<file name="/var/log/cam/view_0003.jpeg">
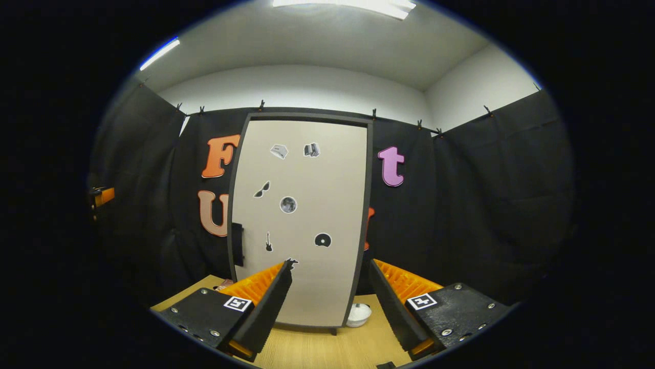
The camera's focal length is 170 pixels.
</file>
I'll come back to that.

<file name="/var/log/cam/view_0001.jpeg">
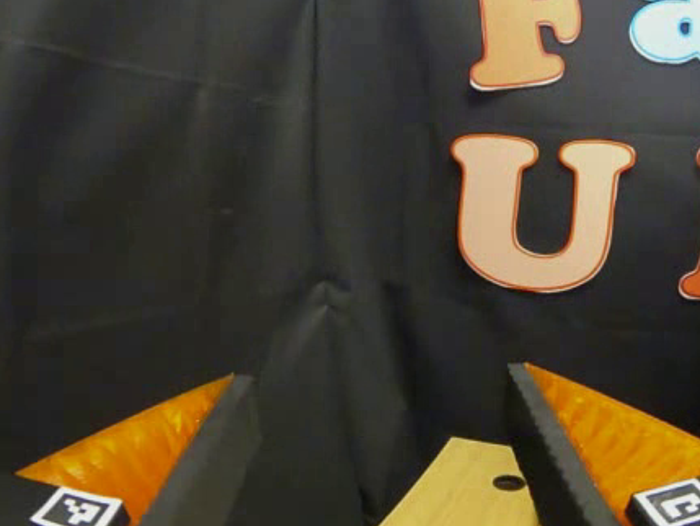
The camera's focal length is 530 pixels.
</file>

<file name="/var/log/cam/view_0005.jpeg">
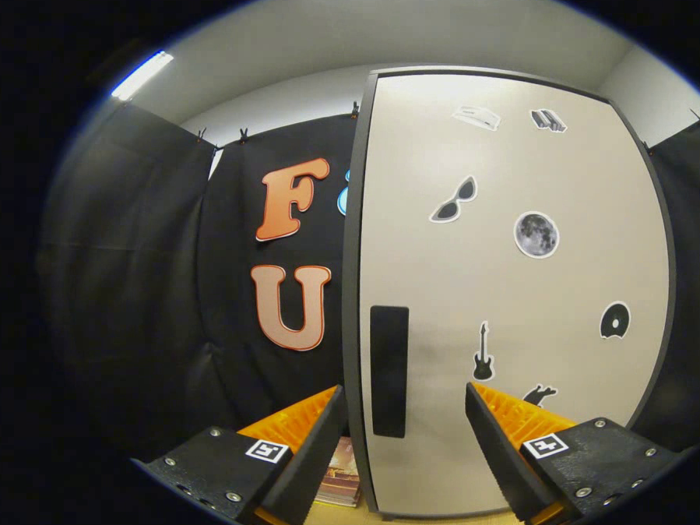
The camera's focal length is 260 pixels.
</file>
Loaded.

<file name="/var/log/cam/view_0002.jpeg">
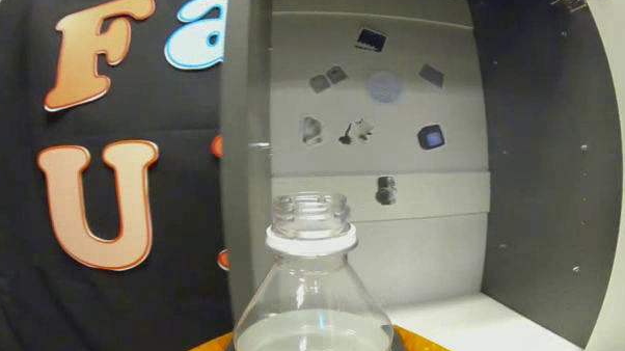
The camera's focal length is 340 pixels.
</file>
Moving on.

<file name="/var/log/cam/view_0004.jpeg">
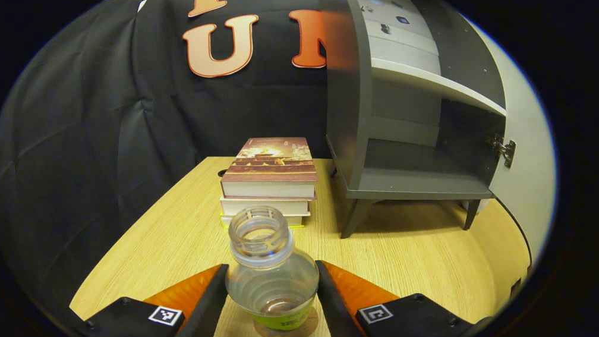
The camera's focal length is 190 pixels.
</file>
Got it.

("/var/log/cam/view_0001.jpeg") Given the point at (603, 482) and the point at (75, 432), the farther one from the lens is the point at (75, 432).
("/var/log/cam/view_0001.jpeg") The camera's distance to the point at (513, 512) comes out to 737 mm.
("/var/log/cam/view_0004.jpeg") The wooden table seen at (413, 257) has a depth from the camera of 284 mm.
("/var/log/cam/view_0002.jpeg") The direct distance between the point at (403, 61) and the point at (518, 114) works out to 198 mm.
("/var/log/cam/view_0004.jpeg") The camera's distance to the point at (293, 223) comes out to 364 mm.
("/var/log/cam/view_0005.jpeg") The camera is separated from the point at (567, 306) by 166 mm.
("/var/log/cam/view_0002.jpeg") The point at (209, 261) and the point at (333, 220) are 583 mm apart.
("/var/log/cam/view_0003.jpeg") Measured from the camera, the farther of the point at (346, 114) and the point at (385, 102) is the point at (385, 102).
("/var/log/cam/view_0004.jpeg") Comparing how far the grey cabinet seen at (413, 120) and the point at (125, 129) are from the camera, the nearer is the grey cabinet seen at (413, 120).
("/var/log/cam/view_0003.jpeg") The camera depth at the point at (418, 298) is 61 mm.
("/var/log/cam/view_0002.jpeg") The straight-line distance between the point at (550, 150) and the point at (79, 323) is 1058 mm.
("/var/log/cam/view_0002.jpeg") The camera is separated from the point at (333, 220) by 111 mm.
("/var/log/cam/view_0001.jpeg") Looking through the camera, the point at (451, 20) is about 894 mm away.
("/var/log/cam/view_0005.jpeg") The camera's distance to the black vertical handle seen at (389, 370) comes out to 197 mm.
